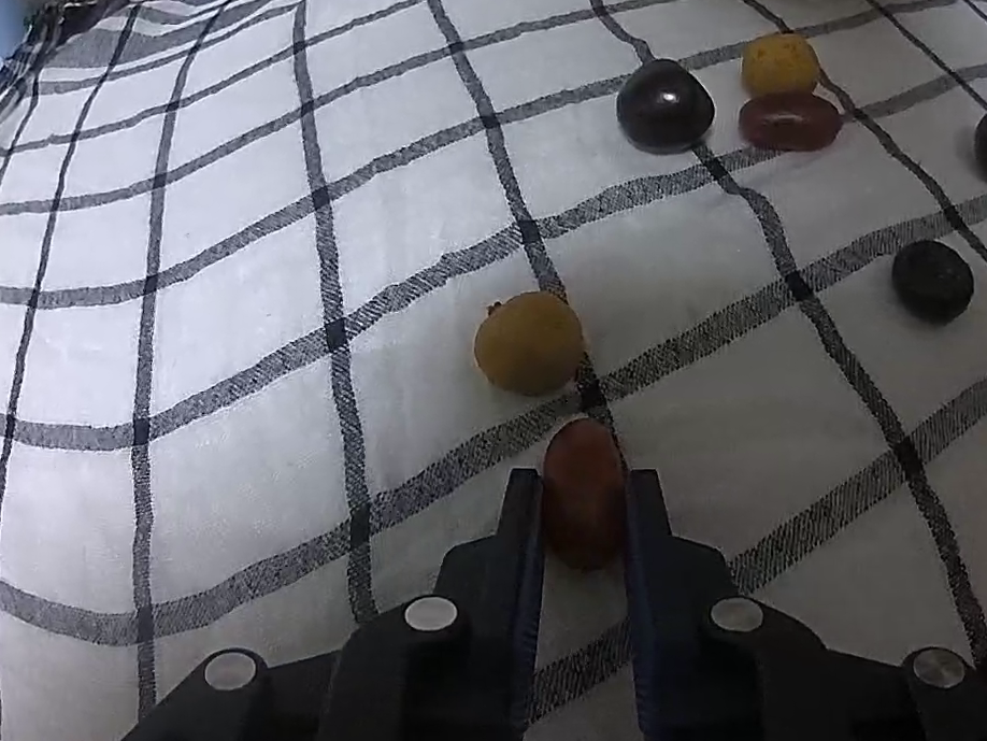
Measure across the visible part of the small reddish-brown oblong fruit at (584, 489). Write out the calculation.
Physical span ≈ 3.0 cm
Edge pixels: (584, 417), (584, 571)
Span in the image = 571 − 417 = 154 px
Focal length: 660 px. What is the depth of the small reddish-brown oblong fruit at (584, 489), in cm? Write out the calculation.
Distance from the camera = focal length × physical span ÷ span in the image = 660 × 3.0 ÷ 154 = 12.9 cm
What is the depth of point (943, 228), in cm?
17.1
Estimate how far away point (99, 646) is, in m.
0.110
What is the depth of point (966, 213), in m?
0.175
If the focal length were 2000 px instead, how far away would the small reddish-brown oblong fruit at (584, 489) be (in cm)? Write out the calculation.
Distance from the camera = focal length × physical span ÷ span in the image = 2000 × 3.0 ÷ 154 = 39.0 cm
